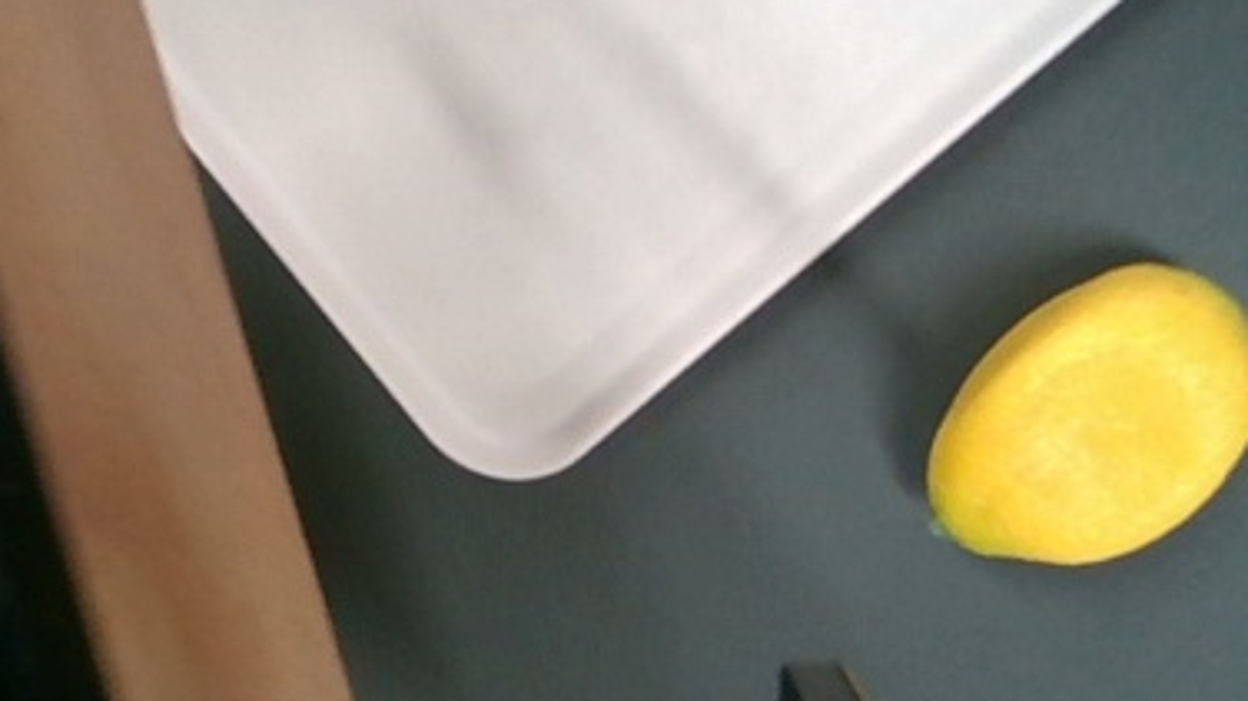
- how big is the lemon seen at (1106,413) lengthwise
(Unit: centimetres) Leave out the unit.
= 8.3
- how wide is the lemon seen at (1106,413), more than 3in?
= no
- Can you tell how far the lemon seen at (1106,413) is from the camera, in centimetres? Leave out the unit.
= 29.1
